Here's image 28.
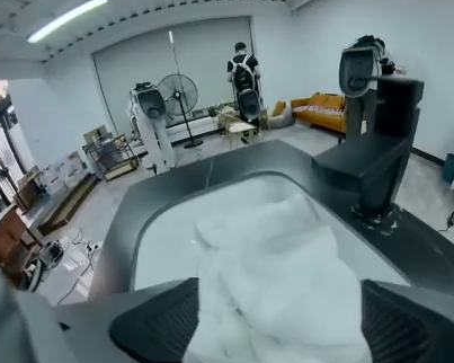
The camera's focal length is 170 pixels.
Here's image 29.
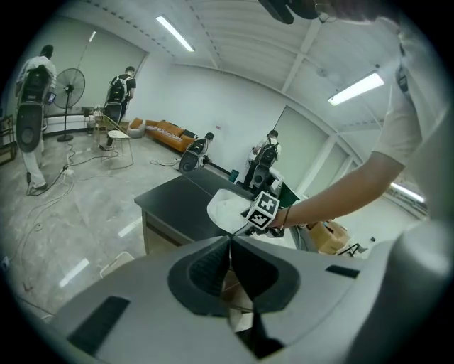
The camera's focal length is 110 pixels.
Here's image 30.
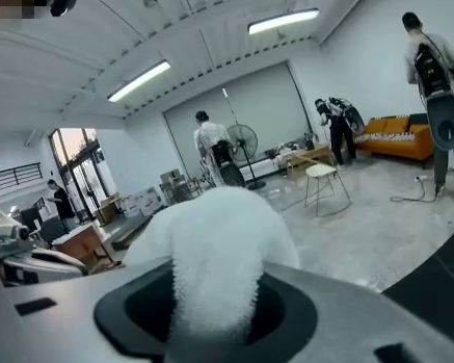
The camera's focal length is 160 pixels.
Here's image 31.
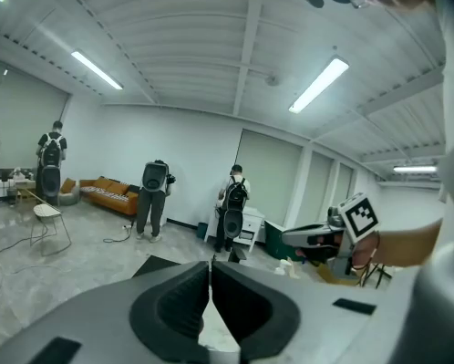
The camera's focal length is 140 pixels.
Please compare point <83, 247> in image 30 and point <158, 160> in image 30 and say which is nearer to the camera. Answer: point <83, 247> in image 30
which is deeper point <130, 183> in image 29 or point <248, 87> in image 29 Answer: point <248, 87> in image 29
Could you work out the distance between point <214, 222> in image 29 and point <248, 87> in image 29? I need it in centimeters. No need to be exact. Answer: 345
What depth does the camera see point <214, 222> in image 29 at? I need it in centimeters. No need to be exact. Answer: 34
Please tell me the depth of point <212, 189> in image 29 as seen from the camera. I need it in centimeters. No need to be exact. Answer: 51
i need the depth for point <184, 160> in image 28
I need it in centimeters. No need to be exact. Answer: 298
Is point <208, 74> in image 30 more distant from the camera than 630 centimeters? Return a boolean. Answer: false
